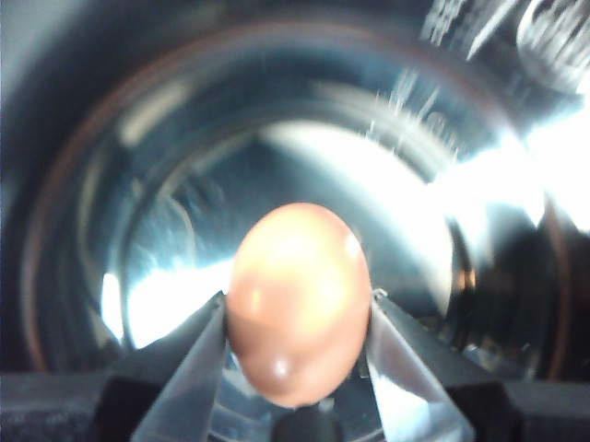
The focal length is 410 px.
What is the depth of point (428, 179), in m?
0.194
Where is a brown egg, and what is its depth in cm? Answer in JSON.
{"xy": [300, 294], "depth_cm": 10.6}
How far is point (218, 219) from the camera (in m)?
0.197
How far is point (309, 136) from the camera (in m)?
0.198
